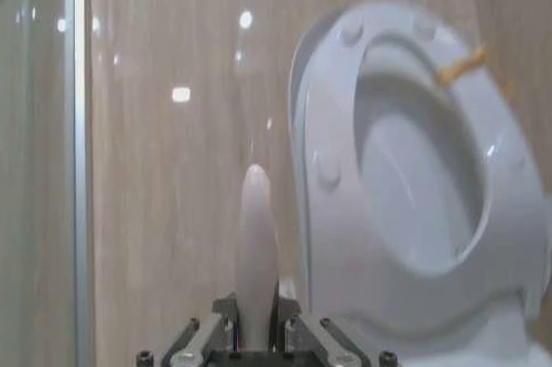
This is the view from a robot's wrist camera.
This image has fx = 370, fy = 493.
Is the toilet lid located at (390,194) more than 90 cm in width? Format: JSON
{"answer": false}
